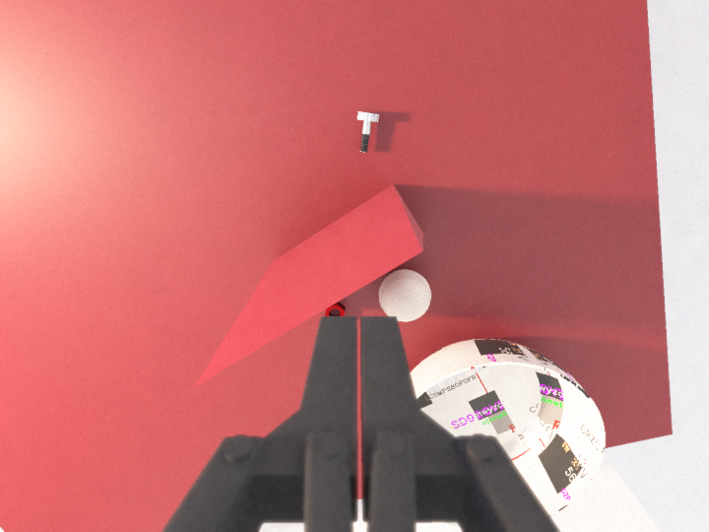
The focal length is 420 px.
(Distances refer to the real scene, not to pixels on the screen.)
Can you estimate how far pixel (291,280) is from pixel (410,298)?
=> 123 millimeters
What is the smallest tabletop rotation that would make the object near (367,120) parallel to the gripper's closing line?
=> 82°
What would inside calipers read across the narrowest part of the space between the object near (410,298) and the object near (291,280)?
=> 17 millimeters
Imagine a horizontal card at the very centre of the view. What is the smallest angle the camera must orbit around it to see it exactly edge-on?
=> 70°
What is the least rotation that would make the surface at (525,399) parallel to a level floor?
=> 0°
